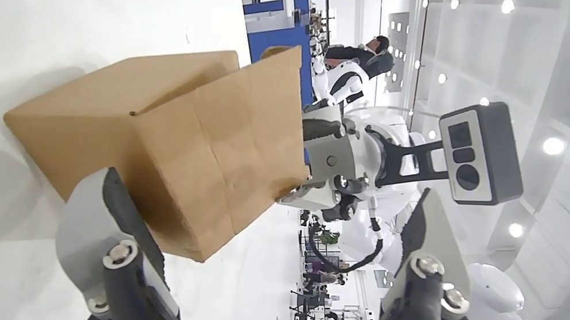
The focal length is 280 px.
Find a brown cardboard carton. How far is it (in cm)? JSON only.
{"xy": [202, 138], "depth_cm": 11.3}
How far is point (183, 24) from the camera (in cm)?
28.9
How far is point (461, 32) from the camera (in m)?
5.748
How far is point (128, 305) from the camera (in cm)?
6.6
